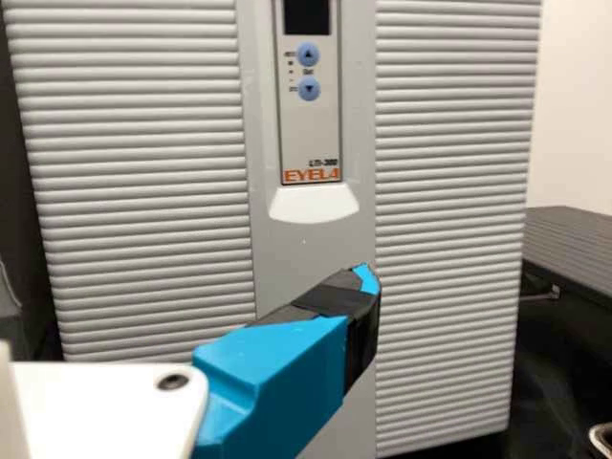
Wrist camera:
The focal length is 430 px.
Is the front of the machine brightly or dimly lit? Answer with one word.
Brightly
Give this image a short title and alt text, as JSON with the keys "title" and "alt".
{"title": "Gripper facing an EYELA lab unit", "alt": "A blue and black gripper finger in front of a grey ridged appliance with blue arrow buttons and an orange EYELA logo"}
Would you say the spot at (219, 98) or the door at (449, 172) is farther from the camera?
Measured from the camera, the farther of the spot at (219, 98) and the door at (449, 172) is the door at (449, 172).
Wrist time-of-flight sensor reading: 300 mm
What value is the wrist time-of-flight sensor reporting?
The wrist time-of-flight sensor is reporting 300 mm.
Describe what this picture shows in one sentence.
A blue and black gripper finger is in front of a large grey EYELA machine with a ridged front and a narrow control panel with two blue buttons.
